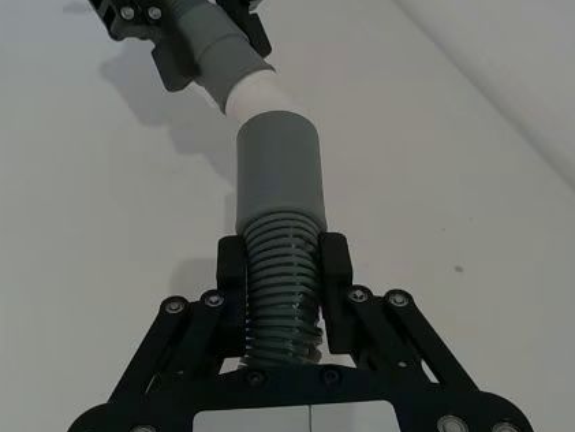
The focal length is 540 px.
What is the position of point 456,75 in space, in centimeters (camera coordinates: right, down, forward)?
(14.1, -11.8, 45.4)

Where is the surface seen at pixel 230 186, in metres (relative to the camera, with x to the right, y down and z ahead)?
(-0.034, -0.018, 0.319)

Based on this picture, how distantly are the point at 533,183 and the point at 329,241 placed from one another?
28.7 centimetres

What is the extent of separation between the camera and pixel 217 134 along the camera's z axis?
34.1cm

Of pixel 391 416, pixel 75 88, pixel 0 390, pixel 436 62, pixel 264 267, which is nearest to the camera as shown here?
pixel 391 416

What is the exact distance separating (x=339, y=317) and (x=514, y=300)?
9.14 inches

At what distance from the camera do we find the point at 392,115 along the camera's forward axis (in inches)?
16.33

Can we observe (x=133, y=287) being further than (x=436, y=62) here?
No

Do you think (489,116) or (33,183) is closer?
(33,183)

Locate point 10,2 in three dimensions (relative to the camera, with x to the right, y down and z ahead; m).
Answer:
(-0.195, -0.151, 0.361)

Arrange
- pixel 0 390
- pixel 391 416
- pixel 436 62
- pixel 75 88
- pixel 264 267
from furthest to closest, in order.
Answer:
pixel 436 62
pixel 75 88
pixel 0 390
pixel 264 267
pixel 391 416

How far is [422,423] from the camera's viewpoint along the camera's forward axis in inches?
4.27

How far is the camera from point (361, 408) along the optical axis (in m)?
0.110

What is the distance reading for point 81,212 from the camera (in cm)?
29.1

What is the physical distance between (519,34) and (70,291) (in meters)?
0.398

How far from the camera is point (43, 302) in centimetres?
26.2

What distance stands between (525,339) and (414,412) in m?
0.249

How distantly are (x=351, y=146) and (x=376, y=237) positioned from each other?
7.3 cm

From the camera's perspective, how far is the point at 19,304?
0.259 m

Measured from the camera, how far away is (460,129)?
418 mm

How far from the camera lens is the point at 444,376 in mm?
131

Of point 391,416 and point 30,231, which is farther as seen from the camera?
point 30,231

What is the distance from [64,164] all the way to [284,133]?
178 millimetres
